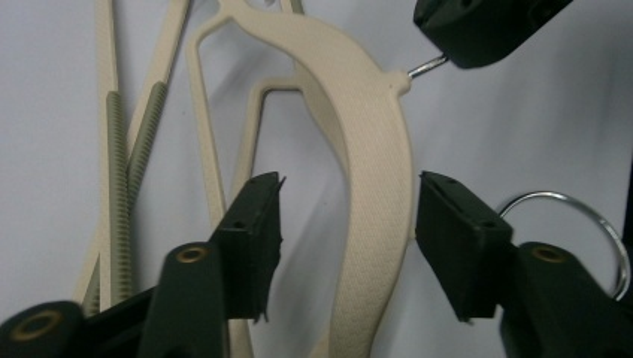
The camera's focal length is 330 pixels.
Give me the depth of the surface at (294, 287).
124 mm.
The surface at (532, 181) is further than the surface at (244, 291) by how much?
67 mm.
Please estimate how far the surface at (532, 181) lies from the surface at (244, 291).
129 mm.
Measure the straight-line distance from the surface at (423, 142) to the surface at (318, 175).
50 mm.
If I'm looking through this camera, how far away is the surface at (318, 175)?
143 mm.
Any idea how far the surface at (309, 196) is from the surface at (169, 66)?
108 mm.
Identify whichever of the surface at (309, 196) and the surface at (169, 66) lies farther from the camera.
The surface at (169, 66).
